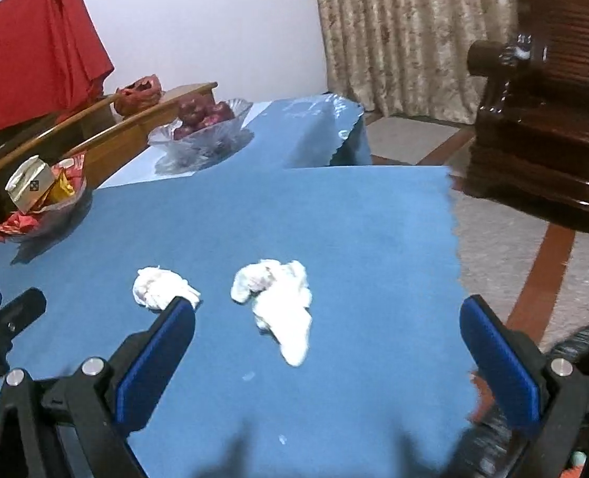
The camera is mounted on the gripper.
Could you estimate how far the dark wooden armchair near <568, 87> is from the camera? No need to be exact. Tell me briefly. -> Maybe 95 cm.
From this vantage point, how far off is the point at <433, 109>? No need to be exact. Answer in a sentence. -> The depth is 190 cm.
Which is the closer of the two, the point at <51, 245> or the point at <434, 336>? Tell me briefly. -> The point at <434, 336>, it seems.
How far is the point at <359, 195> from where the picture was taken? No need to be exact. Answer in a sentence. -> That's 43 cm.
